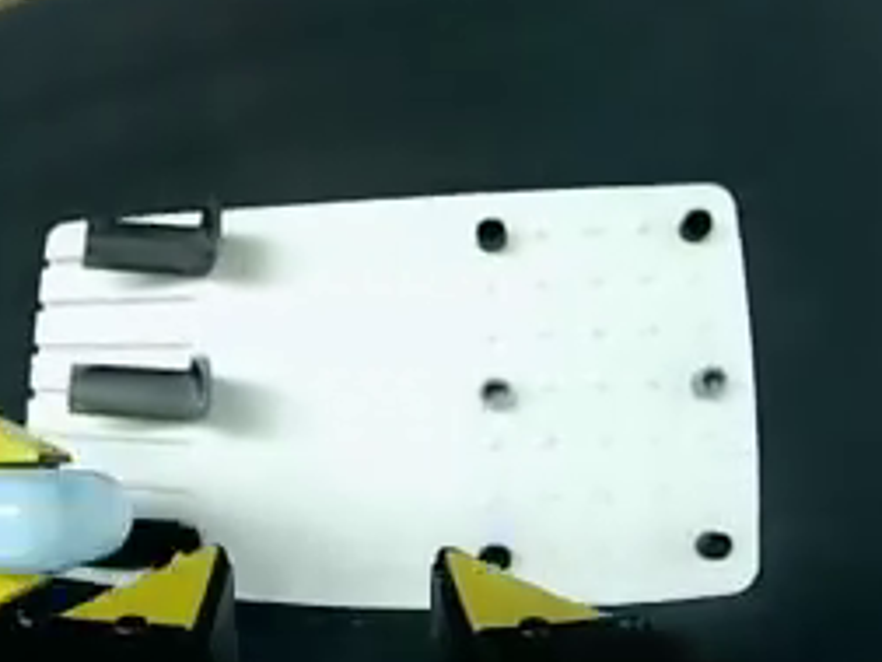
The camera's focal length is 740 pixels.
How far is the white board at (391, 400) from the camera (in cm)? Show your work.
Physical size ≈ 15.7 cm
Endpoints: (384, 205), (400, 607)
Size in the image = √((400 − 384)² + (607 − 205)²) = 402 px
Depth = focal length × physical size / size in the image = 740 × 15.7 / 402 = 28.9 cm
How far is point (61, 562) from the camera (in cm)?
14.6
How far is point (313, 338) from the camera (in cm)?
28.8
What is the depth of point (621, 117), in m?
0.292
